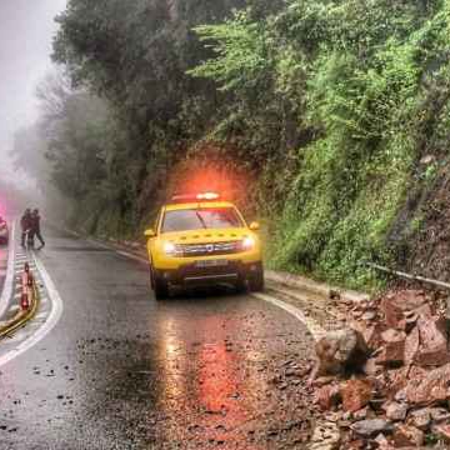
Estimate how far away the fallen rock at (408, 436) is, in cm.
551.2
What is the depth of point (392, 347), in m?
7.480
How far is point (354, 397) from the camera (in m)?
6.527
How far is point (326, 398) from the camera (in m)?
6.709
